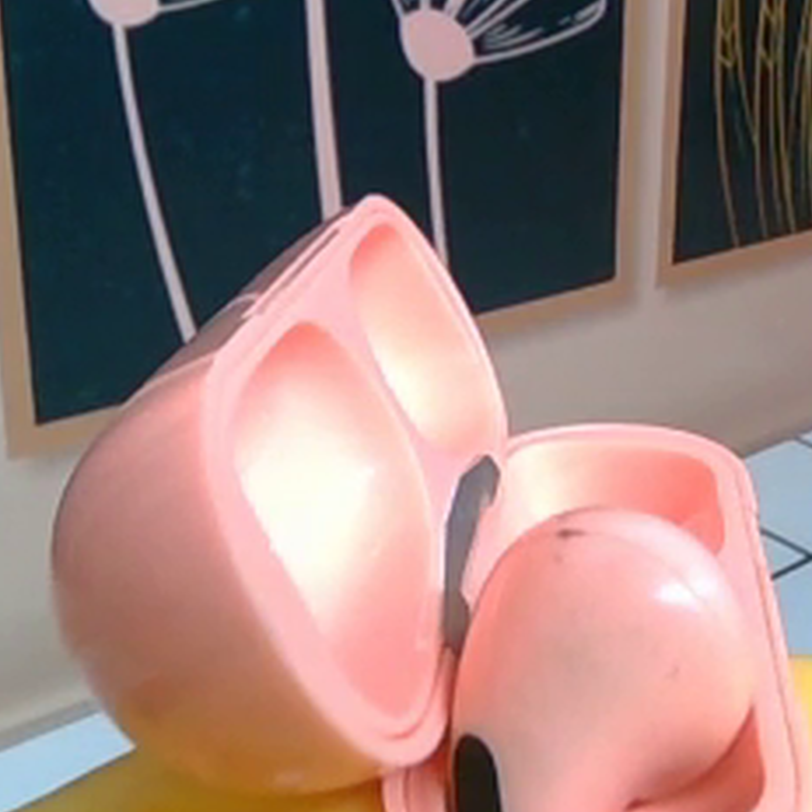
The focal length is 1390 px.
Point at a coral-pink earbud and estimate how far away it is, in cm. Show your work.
Position in the image: (603, 691)
Edges: (456, 682), (750, 682)
Size in pixels = 750 - 456 = 294 px
True size ~ 1.4 cm
Distance = focal length * true size / size in pixels = 1390 * 1.4 / 294 = 6.6 cm
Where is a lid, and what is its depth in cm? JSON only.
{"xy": [260, 551], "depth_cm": 5.9}
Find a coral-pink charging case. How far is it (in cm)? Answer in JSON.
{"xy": [197, 586], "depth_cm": 5.8}
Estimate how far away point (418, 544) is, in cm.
8.0
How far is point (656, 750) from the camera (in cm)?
6.6
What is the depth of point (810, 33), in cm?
79.8
